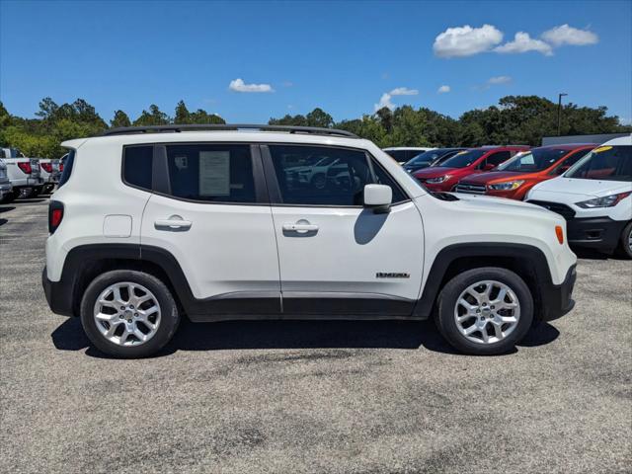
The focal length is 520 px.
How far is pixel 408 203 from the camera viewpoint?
4.10 meters

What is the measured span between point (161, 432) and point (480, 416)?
198cm

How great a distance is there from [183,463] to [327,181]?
7.41 ft

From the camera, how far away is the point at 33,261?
803 centimetres

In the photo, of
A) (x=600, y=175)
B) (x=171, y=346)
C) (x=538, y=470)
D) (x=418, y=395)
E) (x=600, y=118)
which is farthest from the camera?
(x=600, y=118)

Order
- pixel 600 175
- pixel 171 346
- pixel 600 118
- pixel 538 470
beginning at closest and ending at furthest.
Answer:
pixel 538 470 → pixel 171 346 → pixel 600 175 → pixel 600 118

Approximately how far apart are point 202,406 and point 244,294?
3.11ft

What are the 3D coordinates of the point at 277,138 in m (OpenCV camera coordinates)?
(-0.30, -0.78, 4.16)

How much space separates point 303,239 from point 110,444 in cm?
189

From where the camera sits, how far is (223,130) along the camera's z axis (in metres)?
4.25

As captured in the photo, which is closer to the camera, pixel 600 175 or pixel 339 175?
pixel 339 175

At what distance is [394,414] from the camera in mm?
3352

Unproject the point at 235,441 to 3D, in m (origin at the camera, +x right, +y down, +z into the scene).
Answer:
(-0.47, 1.19, 3.04)

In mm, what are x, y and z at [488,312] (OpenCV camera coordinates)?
(1379, 605, 4195)

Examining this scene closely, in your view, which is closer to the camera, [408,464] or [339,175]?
[408,464]

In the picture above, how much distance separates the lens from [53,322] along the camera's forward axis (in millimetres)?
5145

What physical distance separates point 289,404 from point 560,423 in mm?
1703

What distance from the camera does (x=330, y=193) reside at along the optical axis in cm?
410

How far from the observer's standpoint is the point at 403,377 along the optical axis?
12.7 ft

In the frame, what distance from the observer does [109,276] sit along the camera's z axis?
4078 mm

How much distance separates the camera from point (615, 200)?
7.66 meters

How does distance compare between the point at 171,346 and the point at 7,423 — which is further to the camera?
the point at 171,346

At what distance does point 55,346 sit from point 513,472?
148 inches
